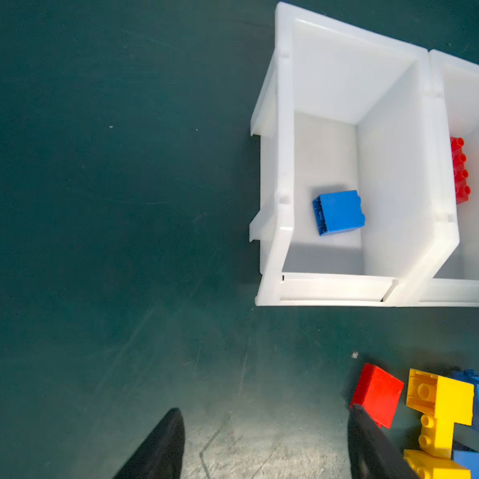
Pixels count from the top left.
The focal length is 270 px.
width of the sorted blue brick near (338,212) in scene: 4.1 centimetres
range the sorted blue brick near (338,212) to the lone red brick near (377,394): 14.6 centimetres
